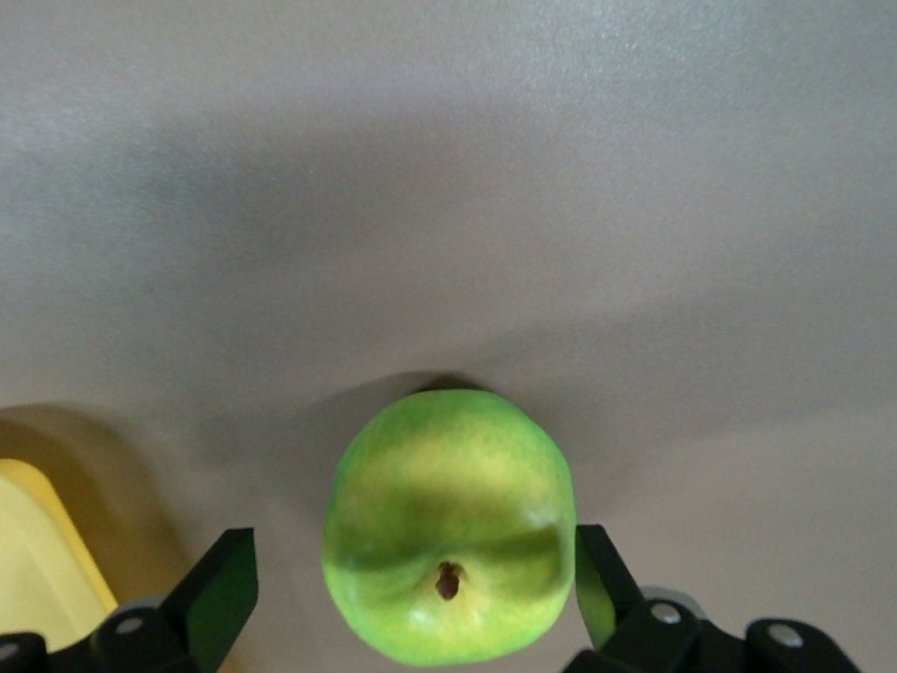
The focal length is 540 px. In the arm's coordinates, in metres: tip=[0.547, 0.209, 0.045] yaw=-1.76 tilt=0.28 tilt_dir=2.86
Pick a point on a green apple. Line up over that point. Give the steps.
Green apple: pixel (450, 526)
Going straight down, the gripper lands at: (416, 536)
Gap right in the picture ~ 0.011 m
Gap up in the picture ~ 0.019 m
Picture right, in the arm's axes = (cos(yaw), sin(yaw)) = (cos(-1.76), sin(-1.76)) = (-0.188, -0.982)
Picture up, in the arm's axes = (-sin(yaw), cos(yaw)) = (0.982, -0.188)
Move = gap right * picture right + gap up * picture up = 0.011 * (-0.188, -0.982) + 0.019 * (0.982, -0.188) = (0.017, -0.014) m
Goal = tip + move = (0.547, 0.209) + (0.017, -0.014) = (0.564, 0.195) m
Distance to move = sqrt(0.017**2 + (-0.014)**2) = 0.022 m
Lined up to begin with (within 0.02 m)? 0.022 >= 0.02, so no
